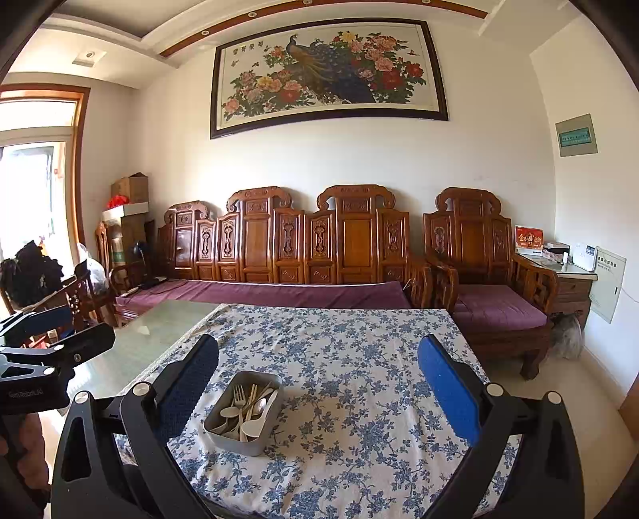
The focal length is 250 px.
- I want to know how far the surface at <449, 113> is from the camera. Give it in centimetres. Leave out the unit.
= 130.7
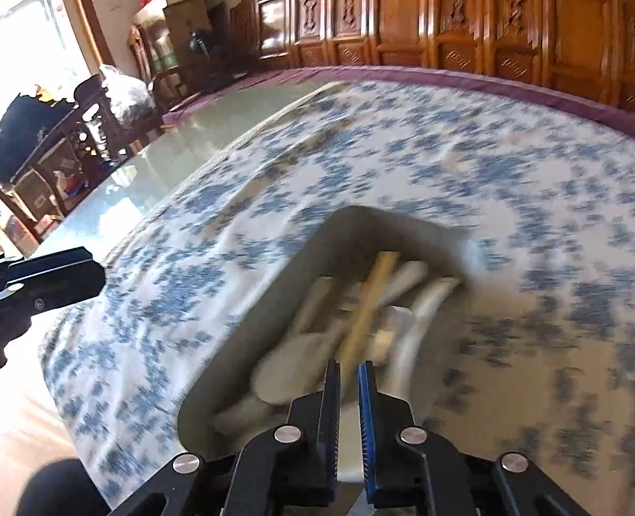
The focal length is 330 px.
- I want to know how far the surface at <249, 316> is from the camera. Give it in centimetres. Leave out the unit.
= 20.3
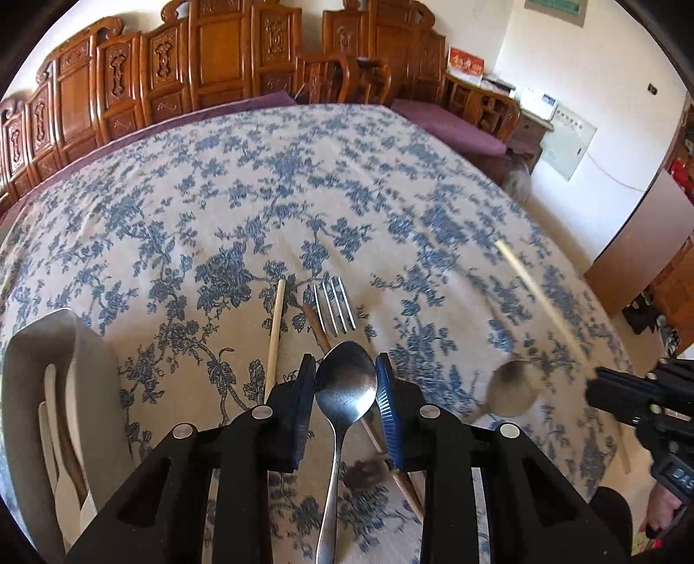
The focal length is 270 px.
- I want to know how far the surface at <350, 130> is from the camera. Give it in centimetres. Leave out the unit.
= 41.4
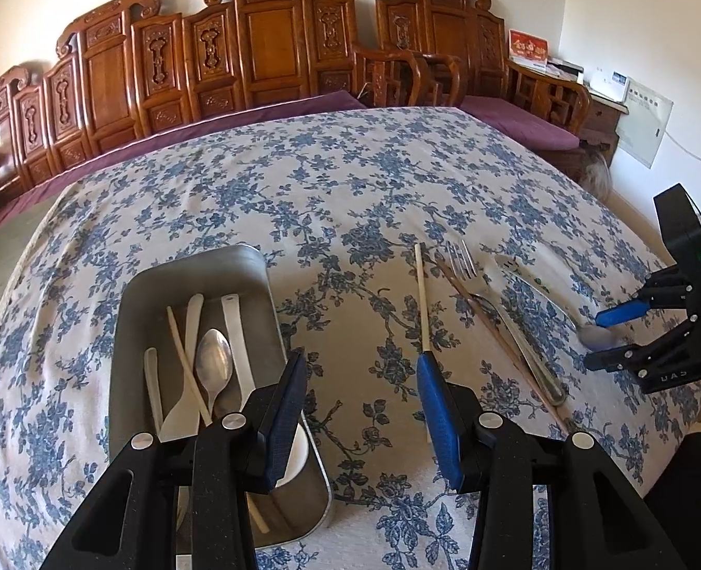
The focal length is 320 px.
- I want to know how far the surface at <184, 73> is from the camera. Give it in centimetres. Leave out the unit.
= 91.9
